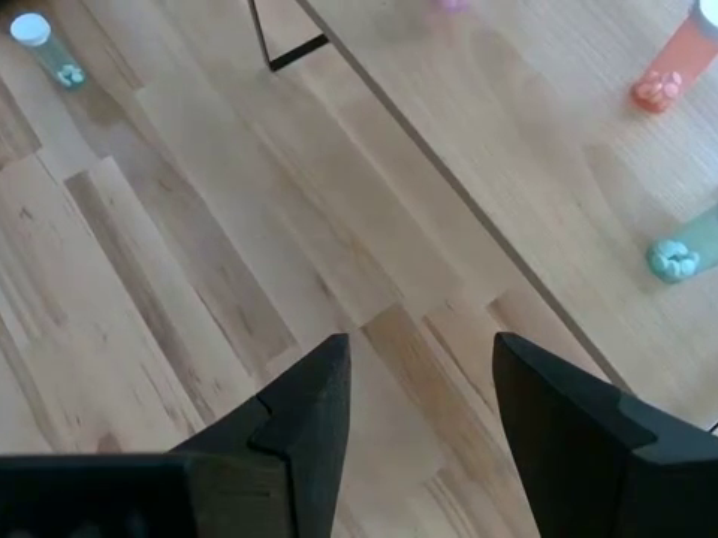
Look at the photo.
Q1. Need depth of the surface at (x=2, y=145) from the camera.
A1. 43 centimetres

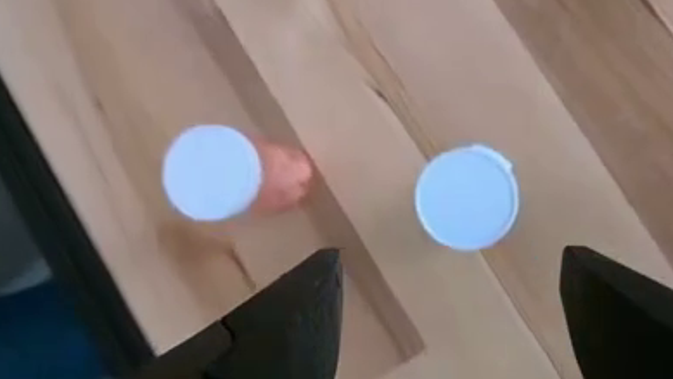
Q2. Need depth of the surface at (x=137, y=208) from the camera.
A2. 24 centimetres

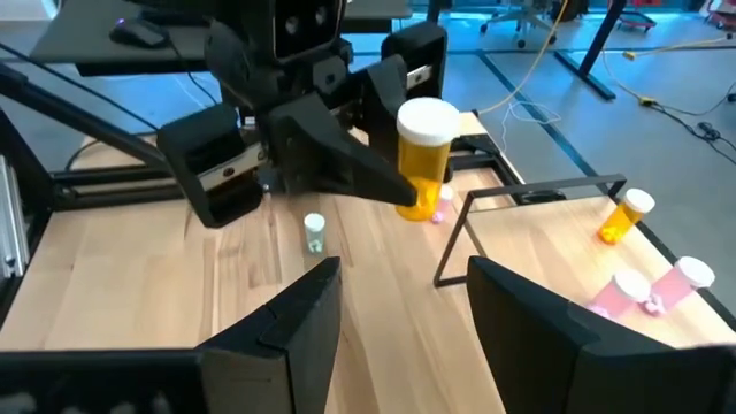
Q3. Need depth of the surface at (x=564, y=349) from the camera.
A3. 6 centimetres

